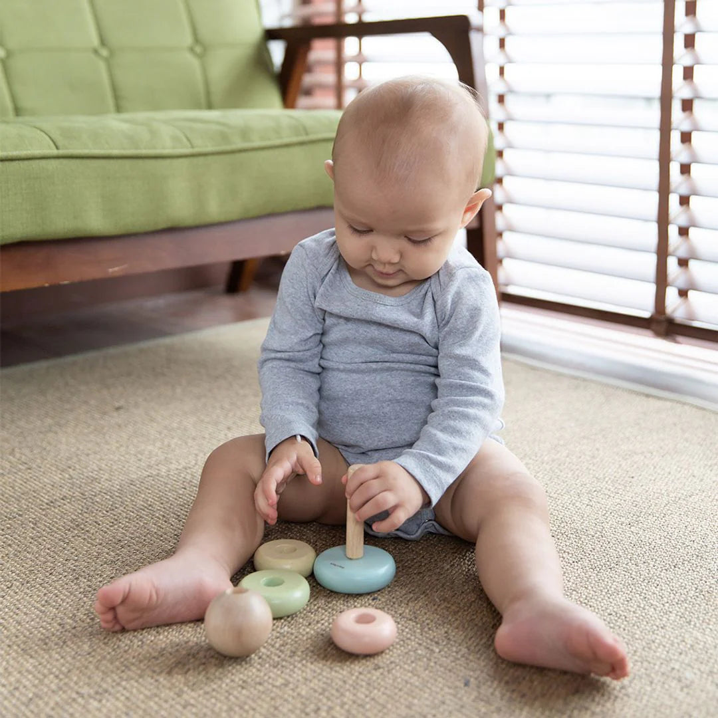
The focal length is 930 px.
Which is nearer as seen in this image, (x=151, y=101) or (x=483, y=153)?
(x=483, y=153)

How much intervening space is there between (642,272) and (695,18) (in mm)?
483

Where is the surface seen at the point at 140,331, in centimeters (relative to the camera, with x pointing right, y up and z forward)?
(-46, 6, 196)

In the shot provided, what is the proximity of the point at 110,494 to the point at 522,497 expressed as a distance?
0.51 m

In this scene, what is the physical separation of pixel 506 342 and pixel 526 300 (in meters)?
0.25

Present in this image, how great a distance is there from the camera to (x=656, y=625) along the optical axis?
0.83m

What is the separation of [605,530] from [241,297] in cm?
140

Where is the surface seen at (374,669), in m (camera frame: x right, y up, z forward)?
(0.01, -0.25, 0.75)

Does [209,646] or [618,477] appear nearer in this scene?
[209,646]

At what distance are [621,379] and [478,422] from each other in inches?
30.2

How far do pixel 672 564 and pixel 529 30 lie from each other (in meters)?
1.37

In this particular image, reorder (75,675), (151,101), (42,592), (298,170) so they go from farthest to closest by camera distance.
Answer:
(151,101)
(298,170)
(42,592)
(75,675)

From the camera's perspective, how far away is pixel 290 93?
6.95 feet

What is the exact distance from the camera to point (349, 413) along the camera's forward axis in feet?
3.28

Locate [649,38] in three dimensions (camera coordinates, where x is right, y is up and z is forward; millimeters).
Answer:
(560, 617, 1784)

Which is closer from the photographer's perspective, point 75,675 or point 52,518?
point 75,675

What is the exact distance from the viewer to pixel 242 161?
151cm

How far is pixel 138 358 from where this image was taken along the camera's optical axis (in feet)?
5.60

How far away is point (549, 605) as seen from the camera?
739 mm

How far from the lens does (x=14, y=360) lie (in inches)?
68.4

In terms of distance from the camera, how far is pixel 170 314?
2.11 metres

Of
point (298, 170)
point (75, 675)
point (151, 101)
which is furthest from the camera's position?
point (151, 101)

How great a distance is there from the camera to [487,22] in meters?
2.06
